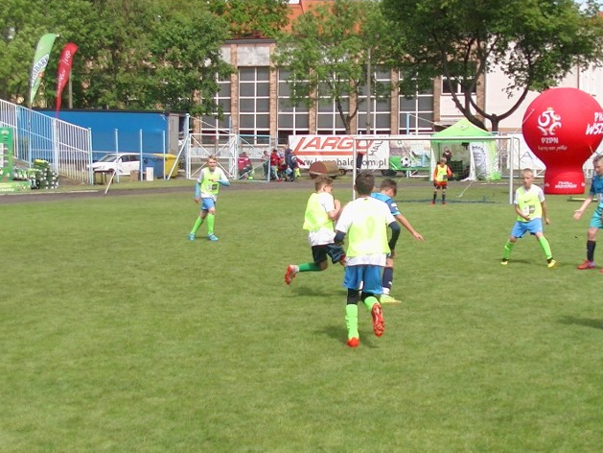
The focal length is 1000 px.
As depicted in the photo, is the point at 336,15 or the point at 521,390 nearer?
the point at 521,390

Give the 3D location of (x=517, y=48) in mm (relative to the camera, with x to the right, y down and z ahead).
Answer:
(11692, -9639, 54271)

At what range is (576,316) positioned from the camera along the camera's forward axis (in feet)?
36.1

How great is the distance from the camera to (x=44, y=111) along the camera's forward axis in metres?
49.3

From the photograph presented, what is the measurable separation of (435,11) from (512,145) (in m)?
22.7

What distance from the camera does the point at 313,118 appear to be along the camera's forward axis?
7817 cm

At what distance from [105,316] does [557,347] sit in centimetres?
494

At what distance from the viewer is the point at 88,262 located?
53.0 feet

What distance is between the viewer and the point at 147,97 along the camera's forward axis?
65.5 m

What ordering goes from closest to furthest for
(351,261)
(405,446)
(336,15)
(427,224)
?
(405,446)
(351,261)
(427,224)
(336,15)

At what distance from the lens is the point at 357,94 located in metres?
67.8

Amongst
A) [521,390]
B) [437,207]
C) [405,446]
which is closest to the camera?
[405,446]

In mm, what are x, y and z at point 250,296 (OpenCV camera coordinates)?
(-636, 871, 12556)

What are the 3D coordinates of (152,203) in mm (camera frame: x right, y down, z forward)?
(-4620, -700, 31199)

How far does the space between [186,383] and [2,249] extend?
1123 cm

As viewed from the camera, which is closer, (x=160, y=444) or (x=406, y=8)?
(x=160, y=444)

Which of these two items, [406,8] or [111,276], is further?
[406,8]

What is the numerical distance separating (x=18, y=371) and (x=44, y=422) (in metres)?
1.65

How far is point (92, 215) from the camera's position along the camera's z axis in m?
26.5

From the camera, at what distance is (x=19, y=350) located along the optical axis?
9.39 meters

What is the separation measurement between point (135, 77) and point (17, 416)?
194 ft

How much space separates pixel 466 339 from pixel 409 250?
25.6 feet

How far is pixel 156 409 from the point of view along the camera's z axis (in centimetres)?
731
